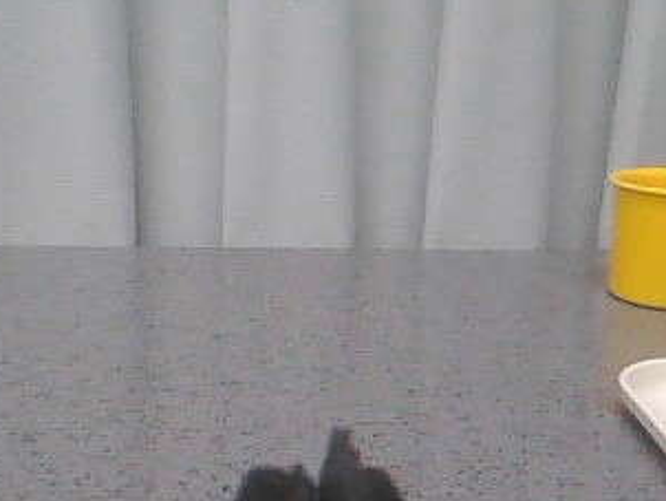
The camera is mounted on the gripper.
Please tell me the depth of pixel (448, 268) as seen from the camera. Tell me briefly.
27.0 in from the camera.
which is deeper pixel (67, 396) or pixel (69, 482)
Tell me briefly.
Probably pixel (67, 396).
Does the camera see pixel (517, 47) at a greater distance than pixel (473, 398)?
Yep.
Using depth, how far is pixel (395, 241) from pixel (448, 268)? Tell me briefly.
About 2.7 in apart.
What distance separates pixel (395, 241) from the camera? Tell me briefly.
About 29.4 in from the camera.
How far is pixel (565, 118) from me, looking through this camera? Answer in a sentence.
It's roughly 29.0 in from the lens.
